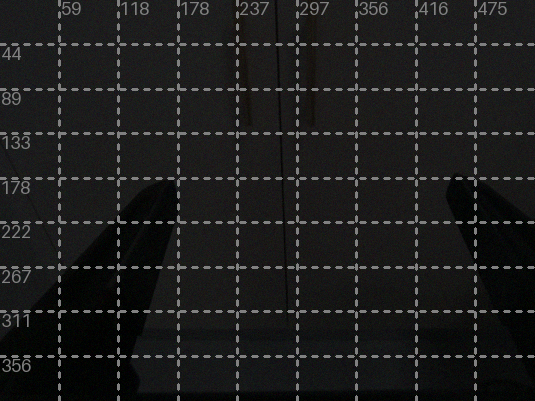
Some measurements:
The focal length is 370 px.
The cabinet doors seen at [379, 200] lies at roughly 20.6 inches from the camera.
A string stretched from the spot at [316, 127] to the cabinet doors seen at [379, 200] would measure 5.9 inches.
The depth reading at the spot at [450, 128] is 17.9 inches.
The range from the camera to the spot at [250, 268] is 24.1 inches.
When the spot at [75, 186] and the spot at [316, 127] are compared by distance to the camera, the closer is the spot at [316, 127].
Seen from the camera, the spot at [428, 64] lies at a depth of 16.3 inches.
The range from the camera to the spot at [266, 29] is 15.9 inches.
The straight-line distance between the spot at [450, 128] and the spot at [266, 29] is 10.3 inches.
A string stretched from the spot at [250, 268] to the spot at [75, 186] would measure 11.6 inches.
